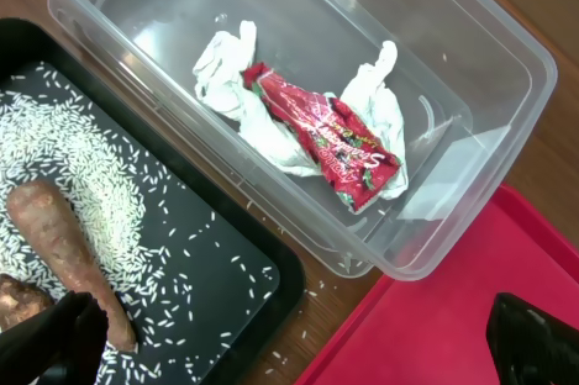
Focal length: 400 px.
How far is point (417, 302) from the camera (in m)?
0.315
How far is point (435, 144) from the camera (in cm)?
34.0
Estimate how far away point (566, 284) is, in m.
0.344
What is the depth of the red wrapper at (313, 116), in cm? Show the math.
Physical span: about 12.5 cm
Endpoints: (274, 72), (381, 191)
Apparent span = sqrt((381 - 274)^2 + (191 - 72)^2) = 160 px
Depth = focal length * physical span / apparent span = 400 * 12.5 / 160 = 31.2 cm
